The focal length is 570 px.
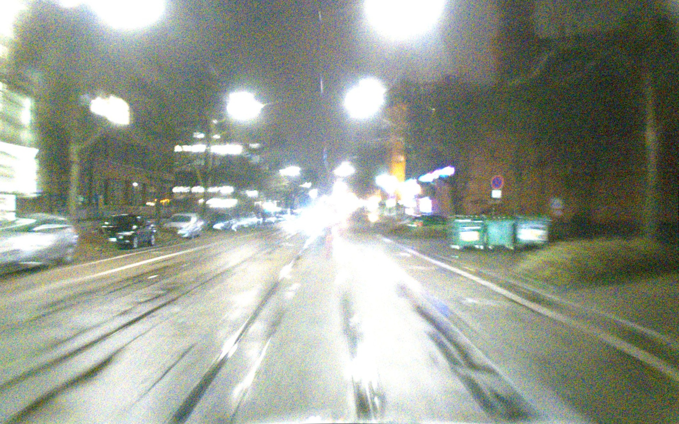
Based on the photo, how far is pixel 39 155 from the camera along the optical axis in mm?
36337

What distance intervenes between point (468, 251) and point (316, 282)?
42.4 ft

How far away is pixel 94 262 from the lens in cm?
1948

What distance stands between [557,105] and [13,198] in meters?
28.3

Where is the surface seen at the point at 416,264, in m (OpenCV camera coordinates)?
(2.34, 1.76, 18.86)

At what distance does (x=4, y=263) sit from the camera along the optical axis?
567 inches

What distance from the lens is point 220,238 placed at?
4655 centimetres

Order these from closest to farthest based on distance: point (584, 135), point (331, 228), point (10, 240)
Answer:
point (10, 240) < point (584, 135) < point (331, 228)

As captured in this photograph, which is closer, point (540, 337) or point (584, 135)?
point (540, 337)

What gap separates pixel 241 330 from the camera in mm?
7858

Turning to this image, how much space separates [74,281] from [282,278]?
16.3ft

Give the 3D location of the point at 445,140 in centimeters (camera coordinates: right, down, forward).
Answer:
(660, -428, 3750)

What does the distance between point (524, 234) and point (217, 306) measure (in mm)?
16558

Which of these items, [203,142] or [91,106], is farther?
[203,142]

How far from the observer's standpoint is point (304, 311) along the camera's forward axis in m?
9.32

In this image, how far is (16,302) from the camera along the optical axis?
10.1 meters

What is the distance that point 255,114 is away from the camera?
4320 centimetres

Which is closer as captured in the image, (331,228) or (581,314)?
(581,314)

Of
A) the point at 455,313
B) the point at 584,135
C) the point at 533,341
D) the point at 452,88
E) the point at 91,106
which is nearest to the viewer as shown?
the point at 533,341

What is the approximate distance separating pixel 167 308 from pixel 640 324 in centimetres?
737

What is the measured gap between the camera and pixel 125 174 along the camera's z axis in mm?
60921

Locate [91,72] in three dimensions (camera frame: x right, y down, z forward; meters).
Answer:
(-9.10, -4.66, 20.50)

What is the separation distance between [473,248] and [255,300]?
15.6 m
